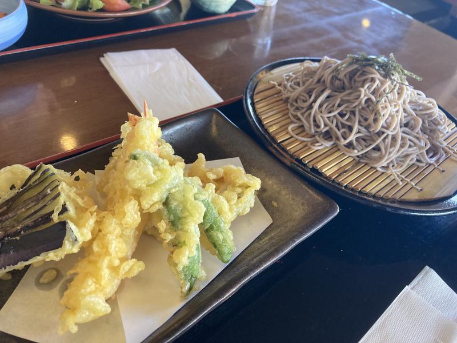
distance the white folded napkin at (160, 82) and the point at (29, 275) roughly 23 cm
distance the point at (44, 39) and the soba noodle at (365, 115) roughly 34 cm
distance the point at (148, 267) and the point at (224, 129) roughly 14 cm
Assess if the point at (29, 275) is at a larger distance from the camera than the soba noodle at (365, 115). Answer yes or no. no
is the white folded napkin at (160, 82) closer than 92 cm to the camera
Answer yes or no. yes
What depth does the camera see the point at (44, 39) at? roughly 45 cm
